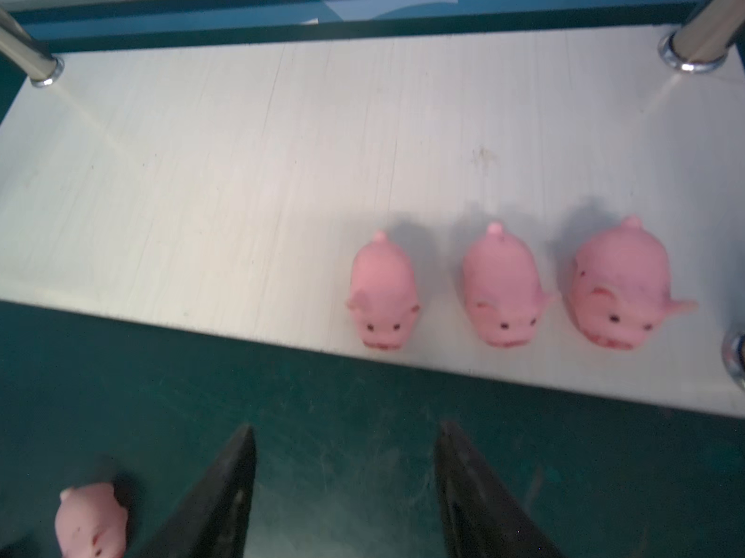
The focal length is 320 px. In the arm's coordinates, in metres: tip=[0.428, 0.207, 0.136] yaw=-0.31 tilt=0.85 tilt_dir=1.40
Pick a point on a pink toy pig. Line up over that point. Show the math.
Pink toy pig: at (622, 302)
Going straight down, the gripper lands at: (365, 414)
Offset right in the image ≈ 0.108 m
Offset up in the image ≈ 0.042 m
Image right, in the arm's axes = (cos(yaw), sin(yaw)) = (cos(-0.31), sin(-0.31)) = (0.952, -0.305)
Image up, in the arm's axes = (-sin(yaw), cos(yaw)) = (0.305, 0.952)
Move = offset right * image right + offset up * image up = 0.108 * (0.952, -0.305) + 0.042 * (0.305, 0.952) = (0.116, 0.007) m
Target = tip + move = (0.428, 0.207) + (0.116, 0.007) = (0.544, 0.214) m
Distance to move = sqrt(0.116^2 + 0.007^2) = 0.116 m
Already lined up (within 0.02 m)? 0.116 >= 0.02, so no
